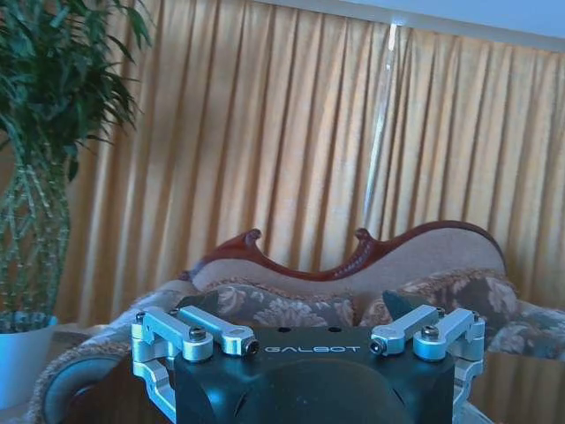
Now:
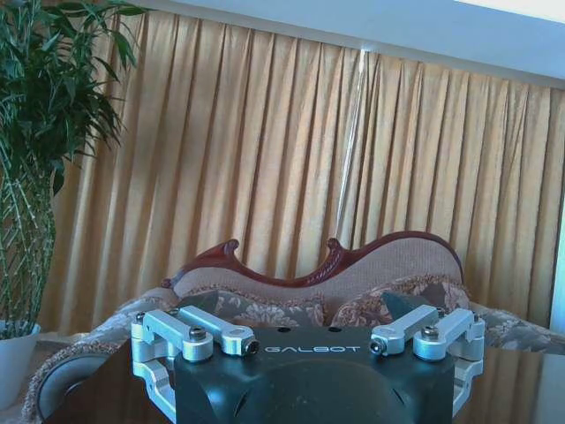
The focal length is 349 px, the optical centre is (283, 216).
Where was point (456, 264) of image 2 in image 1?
[500, 257]
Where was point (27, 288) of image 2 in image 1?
[43, 279]
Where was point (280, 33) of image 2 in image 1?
[304, 8]
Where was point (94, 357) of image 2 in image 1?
[103, 359]
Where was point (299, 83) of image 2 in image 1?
[324, 62]
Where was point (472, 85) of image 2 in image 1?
[516, 60]
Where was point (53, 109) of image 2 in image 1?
[65, 91]
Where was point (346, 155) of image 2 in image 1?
[375, 140]
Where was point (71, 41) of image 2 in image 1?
[82, 19]
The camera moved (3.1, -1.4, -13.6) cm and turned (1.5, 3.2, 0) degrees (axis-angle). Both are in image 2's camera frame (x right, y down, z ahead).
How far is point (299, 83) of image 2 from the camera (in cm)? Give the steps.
Match in image 1: (324, 62)
Lens distortion: small
Without the rotation = (324, 62) rotated by (-1.5, -3.2, 0) degrees = (304, 74)
Disparity in y = 74 - 83 = -9 px, too small to triangulate
Depth by eye: about 249.0 cm
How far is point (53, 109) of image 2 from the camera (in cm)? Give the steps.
Match in image 1: (65, 91)
Lens distortion: small
Without the rotation = (65, 91) rotated by (-1.5, -3.2, 0) degrees = (39, 97)
Disparity in x = 39 - 53 = -14 px
Pixels from centre = 39 - 283 = -244 px
Depth = (focal length * move right - pixels from centre * move ahead) / disparity = (349 * 3.1 - (-244) * (-13.6)) / (-14) = (1081.9 - 3318.4) / (-14) = -2236.5 / (-14) = 159.8 cm
